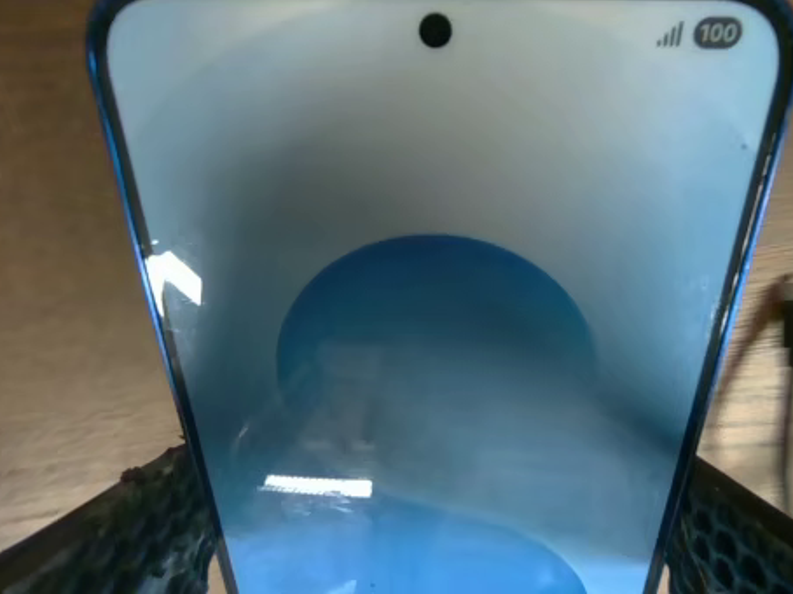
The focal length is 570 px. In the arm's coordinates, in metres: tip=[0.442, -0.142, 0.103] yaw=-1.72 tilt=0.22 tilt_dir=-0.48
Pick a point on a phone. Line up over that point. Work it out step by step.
Phone: at (446, 159)
Going straight down, the gripper lands at: (444, 481)
Offset right in the image ≈ -0.001 m
Offset up in the image ≈ 0.053 m
Image right, in the arm's axes = (cos(yaw), sin(yaw)) = (cos(-1.72), sin(-1.72)) = (-0.149, -0.989)
Image up, in the arm's axes = (-sin(yaw), cos(yaw)) = (0.989, -0.149)
Move = offset right × image right + offset up × image up = -0.001 × (-0.149, -0.989) + 0.053 × (0.989, -0.149) = (0.053, -0.007) m
Target = tip + move = (0.442, -0.142) + (0.053, -0.007) = (0.495, -0.149) m
Length of the move = √(0.053² + (-0.007)²) = 0.053 m
Lined up before the move (within 0.02 m)? 0.053 ≥ 0.02, so no
